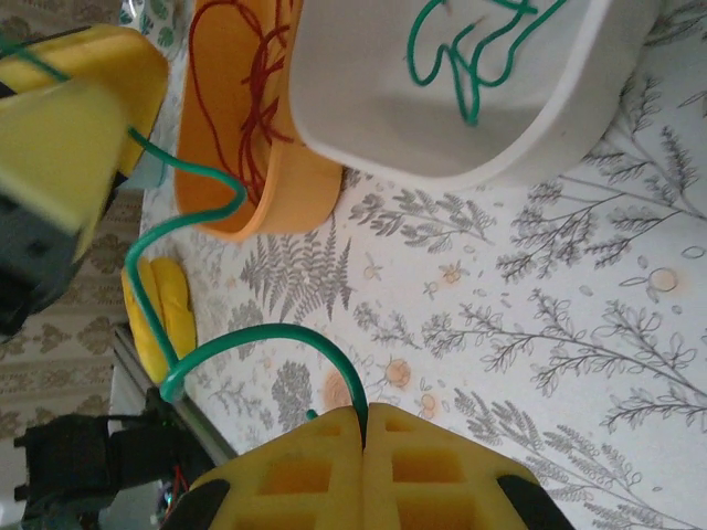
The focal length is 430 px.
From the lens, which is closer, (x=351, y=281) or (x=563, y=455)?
(x=563, y=455)

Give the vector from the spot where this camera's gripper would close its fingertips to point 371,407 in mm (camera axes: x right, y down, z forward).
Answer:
(2, -7, -6)

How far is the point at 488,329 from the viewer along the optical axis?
21.5 cm

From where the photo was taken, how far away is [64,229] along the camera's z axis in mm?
126

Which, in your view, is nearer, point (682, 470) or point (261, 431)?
point (682, 470)

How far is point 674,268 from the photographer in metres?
0.16

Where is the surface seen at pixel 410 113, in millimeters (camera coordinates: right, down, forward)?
(31, -89, 253)

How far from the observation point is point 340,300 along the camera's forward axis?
299mm

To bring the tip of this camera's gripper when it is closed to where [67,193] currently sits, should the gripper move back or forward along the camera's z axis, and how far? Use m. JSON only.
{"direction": "forward", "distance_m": 0.028}

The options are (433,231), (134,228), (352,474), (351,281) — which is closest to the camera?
(352,474)

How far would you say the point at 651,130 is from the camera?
0.543ft

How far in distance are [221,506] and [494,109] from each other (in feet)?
0.69

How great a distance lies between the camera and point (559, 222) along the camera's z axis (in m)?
0.19

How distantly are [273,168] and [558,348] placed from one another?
173mm

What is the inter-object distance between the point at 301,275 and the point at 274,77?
0.17 metres

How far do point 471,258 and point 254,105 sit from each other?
250 millimetres

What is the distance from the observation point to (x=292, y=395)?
1.111 ft

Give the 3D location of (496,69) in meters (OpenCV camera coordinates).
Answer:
(0.070, -0.097, 0.213)

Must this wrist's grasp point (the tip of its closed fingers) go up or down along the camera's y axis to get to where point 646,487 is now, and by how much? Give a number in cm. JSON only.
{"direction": "down", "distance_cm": 4.9}

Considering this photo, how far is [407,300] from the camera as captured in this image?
0.26m

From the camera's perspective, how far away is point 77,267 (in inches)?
5.75

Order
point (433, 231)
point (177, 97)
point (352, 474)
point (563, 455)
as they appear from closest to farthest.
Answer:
point (352, 474), point (563, 455), point (433, 231), point (177, 97)

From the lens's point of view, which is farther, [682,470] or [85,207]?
[682,470]

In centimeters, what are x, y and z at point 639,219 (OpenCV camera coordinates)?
(11.1, -1.8, 16.8)

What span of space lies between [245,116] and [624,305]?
324mm

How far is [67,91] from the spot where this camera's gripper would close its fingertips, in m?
0.12

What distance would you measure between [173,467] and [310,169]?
393 millimetres
